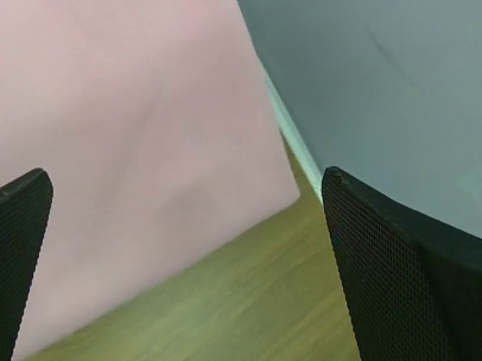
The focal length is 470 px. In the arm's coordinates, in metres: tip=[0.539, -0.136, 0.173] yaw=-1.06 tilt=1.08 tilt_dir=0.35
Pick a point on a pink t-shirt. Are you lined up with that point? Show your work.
Pink t-shirt: pixel (33, 31)
Where the gripper would land if lowered straight down: (132, 190)
Error right in the picture ≈ -0.056 m
Error up in the picture ≈ 0.084 m
Picture right, in the arm's axes = (cos(yaw), sin(yaw)) = (cos(-1.06), sin(-1.06)) = (0.489, -0.872)
Picture up, in the arm's axes = (-sin(yaw), cos(yaw)) = (0.872, 0.489)
Move = error right × picture right + error up × picture up = -0.056 × (0.489, -0.872) + 0.084 × (0.872, 0.489) = (0.046, 0.090) m
Target = tip + move = (0.539, -0.136) + (0.046, 0.090) = (0.585, -0.046) m
Length of the move = √(0.046² + 0.090²) = 0.101 m
Lined up (within 0.02 m)? 0.101 ≥ 0.02, so no
